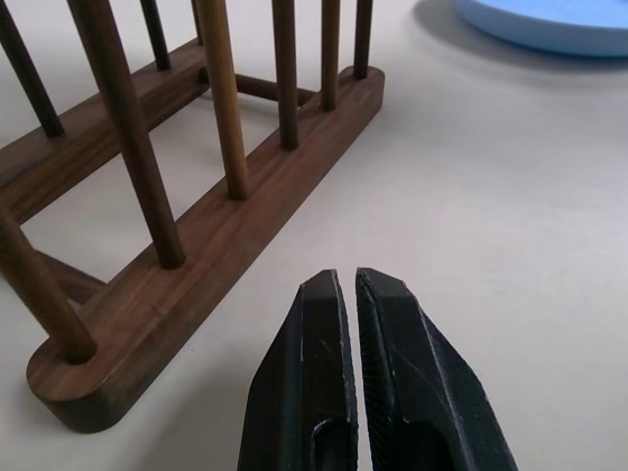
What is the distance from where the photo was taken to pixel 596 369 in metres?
0.130

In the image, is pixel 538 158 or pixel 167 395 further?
pixel 538 158

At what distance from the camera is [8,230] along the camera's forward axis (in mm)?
86

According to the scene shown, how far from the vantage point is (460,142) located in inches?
8.65

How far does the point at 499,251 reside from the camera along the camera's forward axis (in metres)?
0.165

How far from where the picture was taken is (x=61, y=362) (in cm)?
11.2

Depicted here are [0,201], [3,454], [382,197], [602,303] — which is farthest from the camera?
[382,197]

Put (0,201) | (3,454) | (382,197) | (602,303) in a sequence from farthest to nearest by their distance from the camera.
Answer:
(382,197) → (602,303) → (3,454) → (0,201)

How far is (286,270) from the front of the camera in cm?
16.0

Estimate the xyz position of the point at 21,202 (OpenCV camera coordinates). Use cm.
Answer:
(-11.8, -1.3, 17.7)

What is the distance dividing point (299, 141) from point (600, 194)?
12.9 centimetres

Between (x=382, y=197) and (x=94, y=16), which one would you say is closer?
(x=94, y=16)

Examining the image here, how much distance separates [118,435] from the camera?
4.60 inches

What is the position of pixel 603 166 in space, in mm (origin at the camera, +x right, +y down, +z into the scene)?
(132, -32, 204)

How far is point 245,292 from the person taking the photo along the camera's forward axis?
15.3 centimetres

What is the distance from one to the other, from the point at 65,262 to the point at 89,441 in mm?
73

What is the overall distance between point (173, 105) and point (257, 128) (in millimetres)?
51

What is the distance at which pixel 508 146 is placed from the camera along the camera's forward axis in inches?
8.55

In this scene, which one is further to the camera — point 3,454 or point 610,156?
point 610,156

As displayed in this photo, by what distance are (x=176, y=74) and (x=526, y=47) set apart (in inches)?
9.15

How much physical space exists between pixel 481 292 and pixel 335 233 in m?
0.057

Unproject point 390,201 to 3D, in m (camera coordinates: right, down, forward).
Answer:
(0.032, -0.014, 0.188)

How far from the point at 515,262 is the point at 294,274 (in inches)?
3.15
